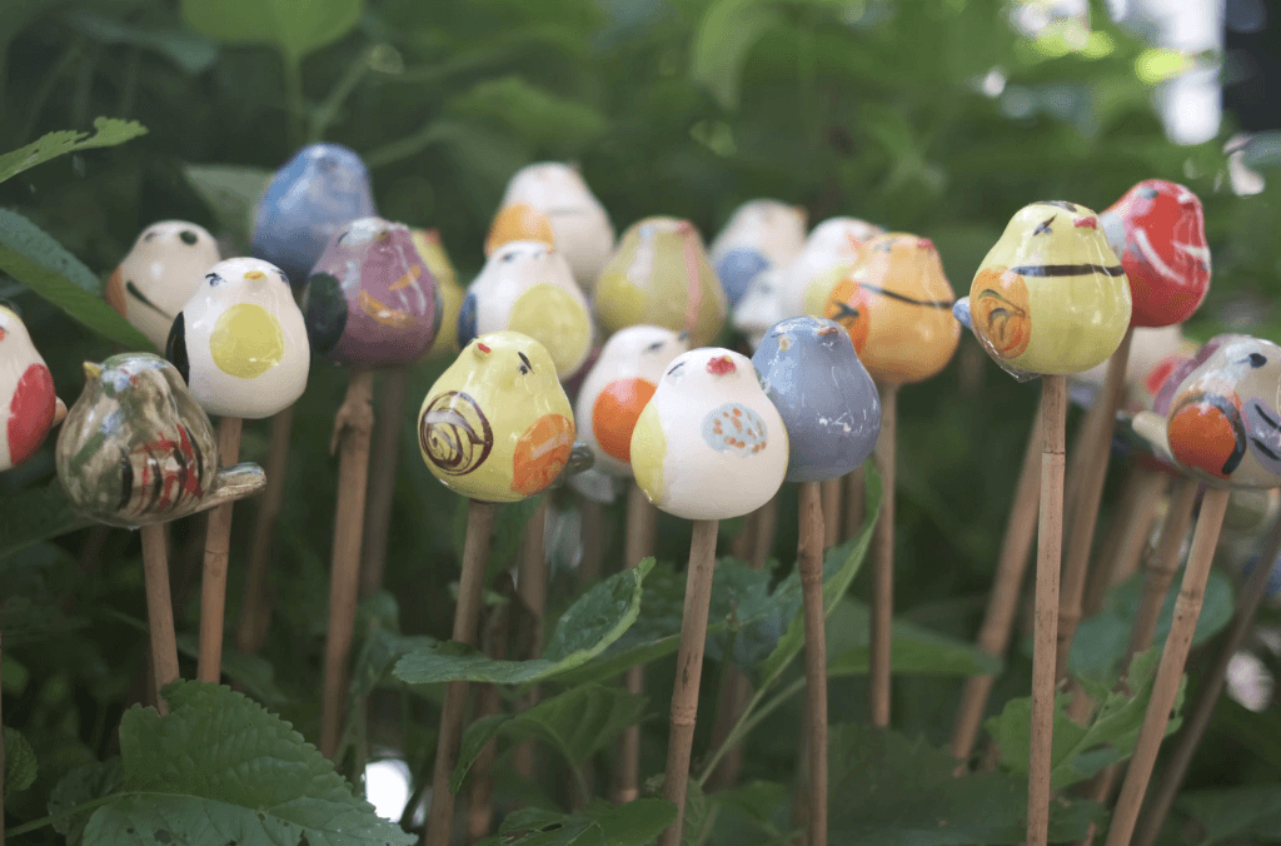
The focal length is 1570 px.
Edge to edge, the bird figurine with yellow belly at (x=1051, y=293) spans 0.050 metres.
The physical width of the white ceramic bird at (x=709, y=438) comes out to 0.044 metres.
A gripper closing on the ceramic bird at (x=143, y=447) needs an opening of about 0.049 metres.
